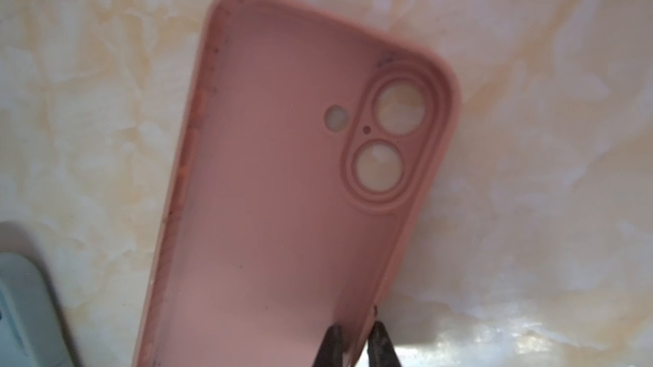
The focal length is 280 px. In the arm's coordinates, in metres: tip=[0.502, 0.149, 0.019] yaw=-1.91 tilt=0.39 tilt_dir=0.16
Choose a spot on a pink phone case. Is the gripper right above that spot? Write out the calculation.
Pink phone case: at (283, 244)
Where the gripper would land: (353, 331)
Offset right in the image ≈ -0.024 m
Offset up in the image ≈ 0.029 m
Image right, in the arm's axes = (cos(yaw), sin(yaw)) = (cos(-1.91), sin(-1.91)) = (-0.333, -0.943)
Image up, in the arm's axes = (-sin(yaw), cos(yaw)) = (0.943, -0.333)
Move = offset right × image right + offset up × image up = -0.024 × (-0.333, -0.943) + 0.029 × (0.943, -0.333) = (0.035, 0.013) m
Goal = tip + move = (0.502, 0.149) + (0.035, 0.013) = (0.537, 0.162) m
Length of the move = √(0.035² + 0.013²) = 0.037 m
Lined up (within 0.02 m)? 0.037 ≥ 0.02, so no
